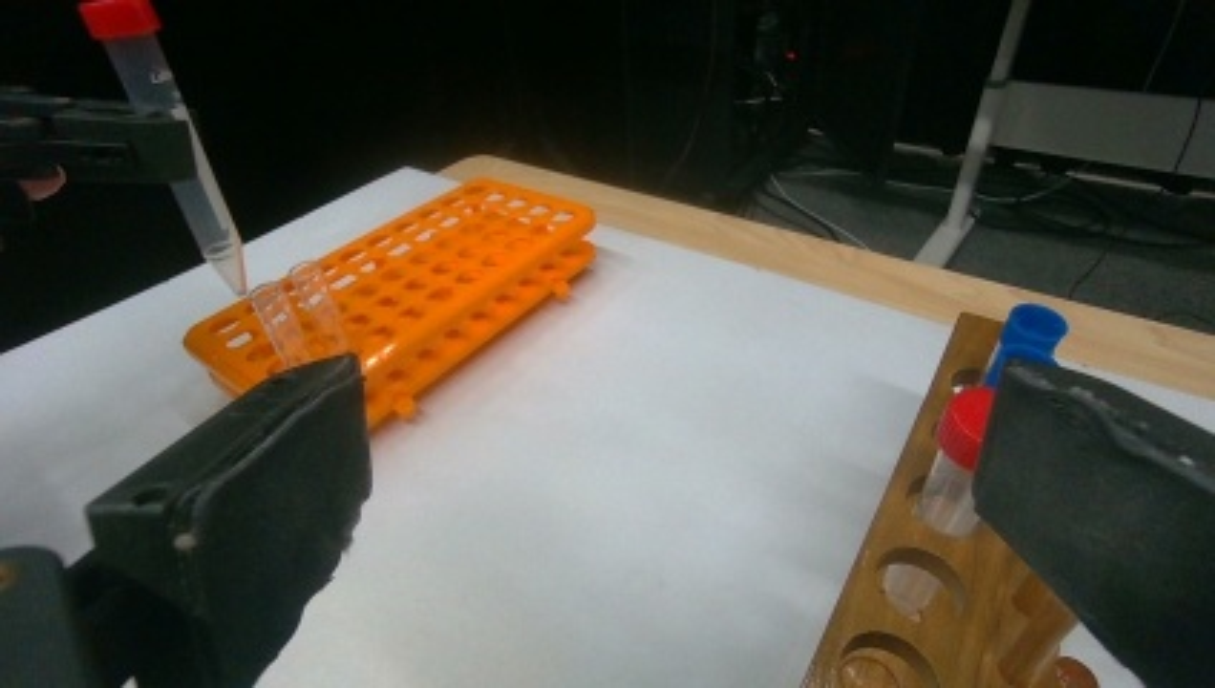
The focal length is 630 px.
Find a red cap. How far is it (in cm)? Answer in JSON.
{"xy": [964, 422], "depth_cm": 15.3}
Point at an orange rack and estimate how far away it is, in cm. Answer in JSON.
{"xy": [457, 265], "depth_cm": 39.3}
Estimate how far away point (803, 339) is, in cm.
38.4
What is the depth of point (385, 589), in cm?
27.3
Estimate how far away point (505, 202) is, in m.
0.459
